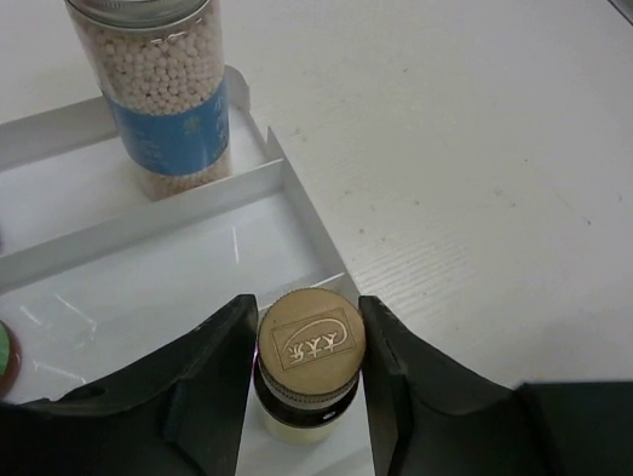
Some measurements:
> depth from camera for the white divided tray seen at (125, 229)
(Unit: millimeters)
270 mm
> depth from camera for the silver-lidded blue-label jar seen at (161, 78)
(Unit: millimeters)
197 mm
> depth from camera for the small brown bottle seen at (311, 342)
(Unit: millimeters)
121 mm
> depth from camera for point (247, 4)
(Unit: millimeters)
385 mm
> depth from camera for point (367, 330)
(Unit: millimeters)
120 mm
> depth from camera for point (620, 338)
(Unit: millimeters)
295 mm
